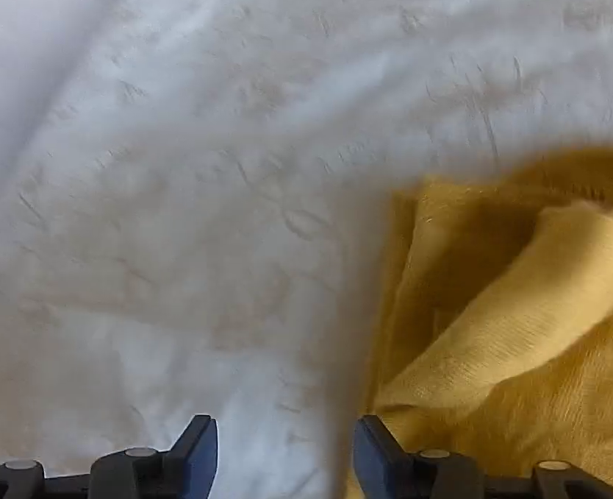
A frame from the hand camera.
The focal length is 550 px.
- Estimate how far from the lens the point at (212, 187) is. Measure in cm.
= 38.5
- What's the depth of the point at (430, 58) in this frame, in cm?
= 31.5
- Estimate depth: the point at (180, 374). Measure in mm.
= 316
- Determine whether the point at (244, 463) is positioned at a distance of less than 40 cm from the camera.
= Yes
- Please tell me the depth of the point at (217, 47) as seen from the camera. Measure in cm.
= 50.1
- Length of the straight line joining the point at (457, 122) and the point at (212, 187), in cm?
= 18.2
